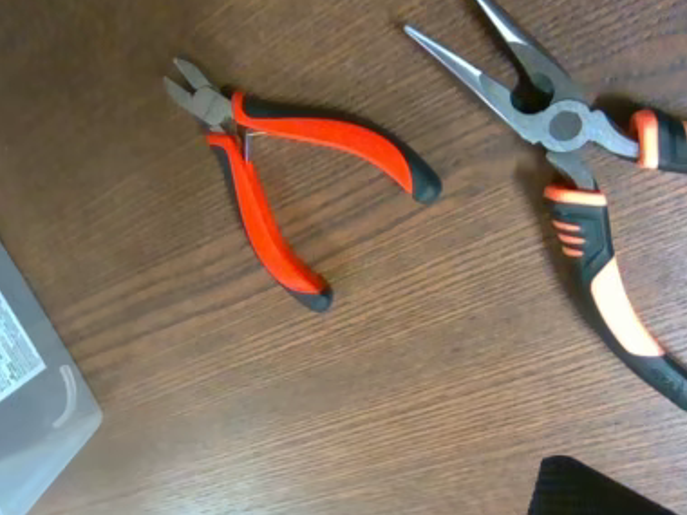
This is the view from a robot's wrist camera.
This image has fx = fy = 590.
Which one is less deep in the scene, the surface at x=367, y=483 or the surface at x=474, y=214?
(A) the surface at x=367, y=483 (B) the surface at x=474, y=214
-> (B)
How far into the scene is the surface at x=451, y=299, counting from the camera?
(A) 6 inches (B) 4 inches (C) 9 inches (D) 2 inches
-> (C)
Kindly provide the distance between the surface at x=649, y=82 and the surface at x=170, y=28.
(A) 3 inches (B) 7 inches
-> (B)
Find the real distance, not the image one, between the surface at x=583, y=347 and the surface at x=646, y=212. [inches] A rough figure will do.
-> 2 inches.
